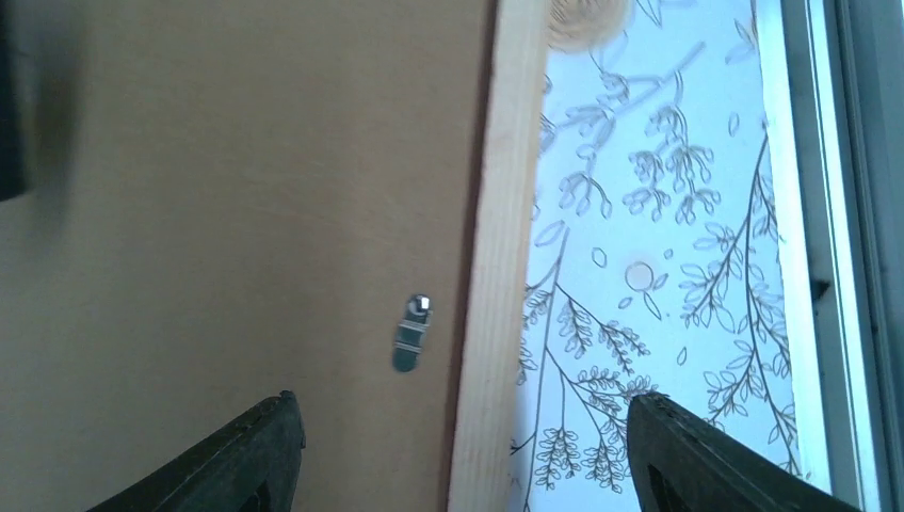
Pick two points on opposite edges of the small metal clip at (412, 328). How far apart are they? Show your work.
Physical size ≈ 2.4 cm
Opposite edges: (400, 371), (422, 294)
Size in the image = √((422 − 400)² + (371 − 294)²) = 80 px
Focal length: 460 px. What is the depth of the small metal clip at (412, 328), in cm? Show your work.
Depth = focal length × physical size ÷ size in the image = 460 × 2.4 ÷ 80 = 13.8 cm
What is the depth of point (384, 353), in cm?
14.0
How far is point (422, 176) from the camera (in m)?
0.145
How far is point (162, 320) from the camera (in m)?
0.148
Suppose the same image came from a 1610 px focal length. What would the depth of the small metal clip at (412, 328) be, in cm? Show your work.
Depth = focal length × physical size ÷ size in the image = 1610 × 2.4 ÷ 80 = 48.3 cm
